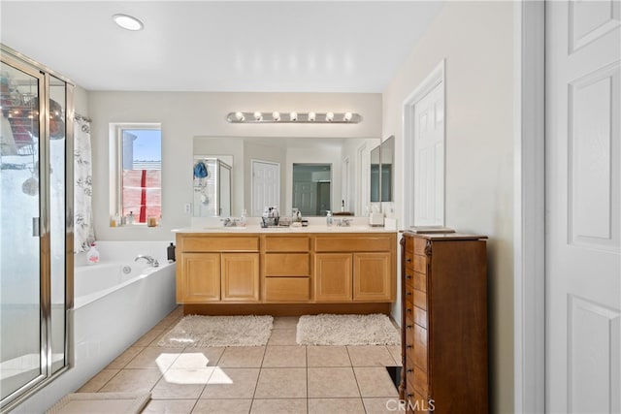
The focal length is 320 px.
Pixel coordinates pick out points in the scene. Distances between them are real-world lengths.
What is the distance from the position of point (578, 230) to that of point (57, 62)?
3.90 meters

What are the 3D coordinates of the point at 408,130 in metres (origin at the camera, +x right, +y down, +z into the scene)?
(0.86, -0.67, 2.85)

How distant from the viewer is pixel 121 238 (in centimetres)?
366

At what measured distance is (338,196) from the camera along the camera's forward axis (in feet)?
12.1

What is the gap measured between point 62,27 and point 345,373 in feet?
10.3

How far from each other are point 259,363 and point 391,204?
1.88m

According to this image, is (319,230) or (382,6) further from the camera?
(319,230)

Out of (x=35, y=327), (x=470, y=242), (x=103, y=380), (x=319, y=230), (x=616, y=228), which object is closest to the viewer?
(x=616, y=228)

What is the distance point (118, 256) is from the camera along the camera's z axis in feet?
11.8

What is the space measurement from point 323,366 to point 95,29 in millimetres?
2902

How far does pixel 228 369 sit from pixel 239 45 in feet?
7.91

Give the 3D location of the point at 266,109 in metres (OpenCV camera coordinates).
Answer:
(-0.50, -1.11, 3.67)

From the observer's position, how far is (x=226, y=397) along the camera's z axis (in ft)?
6.25

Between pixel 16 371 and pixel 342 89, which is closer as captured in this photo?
pixel 16 371

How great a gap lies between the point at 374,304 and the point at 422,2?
2.62 metres

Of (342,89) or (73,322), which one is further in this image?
(342,89)

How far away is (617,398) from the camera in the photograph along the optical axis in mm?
1036

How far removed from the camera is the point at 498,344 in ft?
4.86

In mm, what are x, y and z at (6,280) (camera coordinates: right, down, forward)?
(-1552, 376, 1652)

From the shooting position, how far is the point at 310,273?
10.4 feet

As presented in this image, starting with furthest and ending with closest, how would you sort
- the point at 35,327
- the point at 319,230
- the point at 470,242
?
the point at 319,230
the point at 35,327
the point at 470,242

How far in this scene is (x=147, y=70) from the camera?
9.98 ft

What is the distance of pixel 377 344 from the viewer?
8.58 feet
